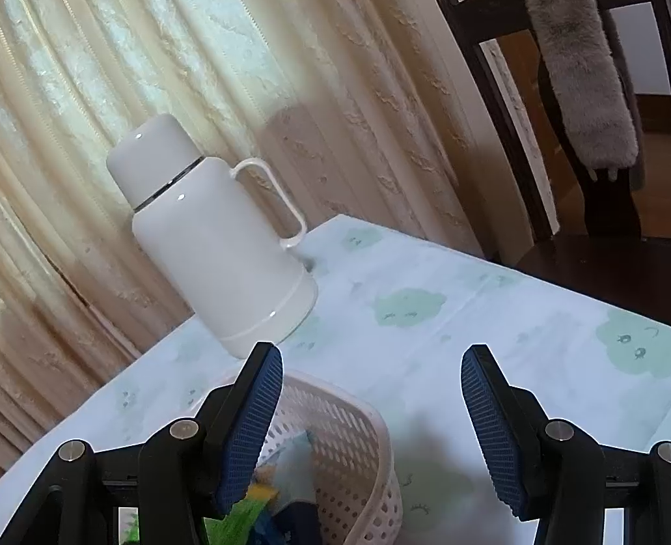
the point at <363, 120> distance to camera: 97 cm
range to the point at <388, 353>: 30 cm
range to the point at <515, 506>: 6 cm
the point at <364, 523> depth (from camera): 12 cm
